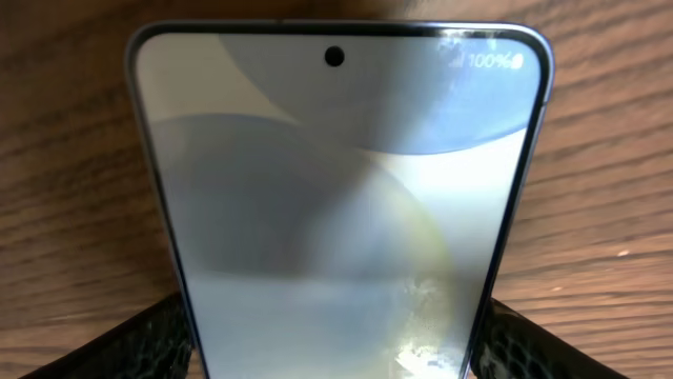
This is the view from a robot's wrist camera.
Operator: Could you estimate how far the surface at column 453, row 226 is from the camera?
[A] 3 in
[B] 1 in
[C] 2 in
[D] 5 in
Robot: A
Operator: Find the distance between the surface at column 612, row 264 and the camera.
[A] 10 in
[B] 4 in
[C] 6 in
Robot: B
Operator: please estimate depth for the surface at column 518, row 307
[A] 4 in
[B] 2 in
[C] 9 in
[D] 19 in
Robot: A
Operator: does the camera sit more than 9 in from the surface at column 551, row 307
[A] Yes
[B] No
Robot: B
